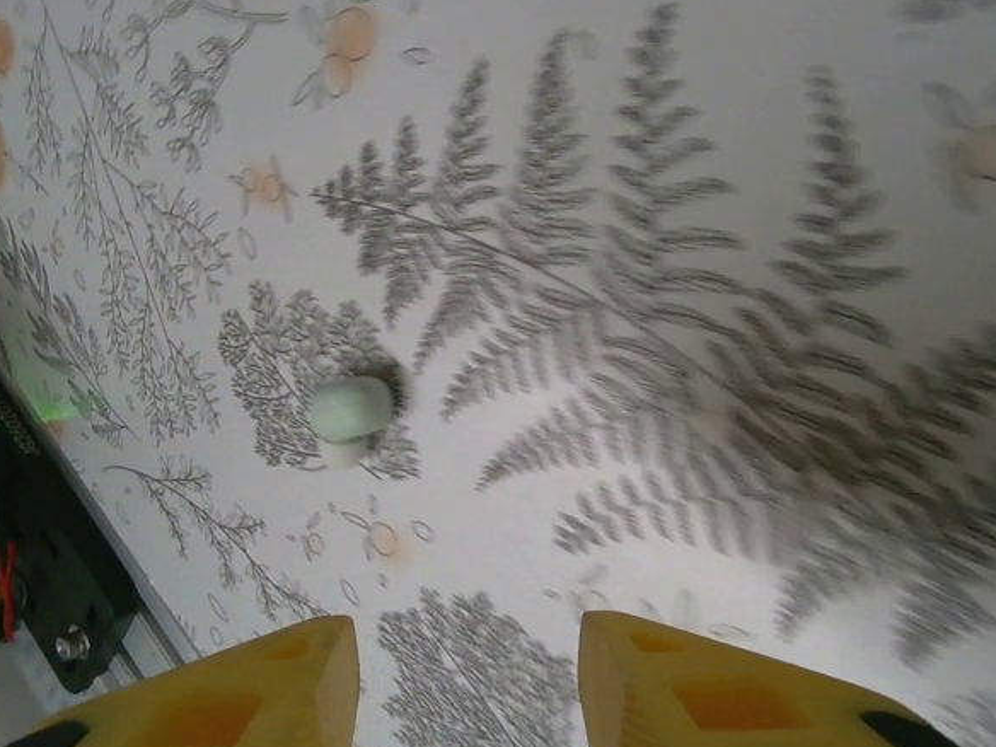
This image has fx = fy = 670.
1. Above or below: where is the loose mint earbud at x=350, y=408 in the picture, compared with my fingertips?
In the picture, the loose mint earbud at x=350, y=408 is above the fingertips.
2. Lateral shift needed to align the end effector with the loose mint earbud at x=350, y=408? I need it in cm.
2.6 cm left, roughly.
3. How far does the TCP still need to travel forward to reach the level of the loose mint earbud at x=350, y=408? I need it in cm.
Looks like 7.0 cm.
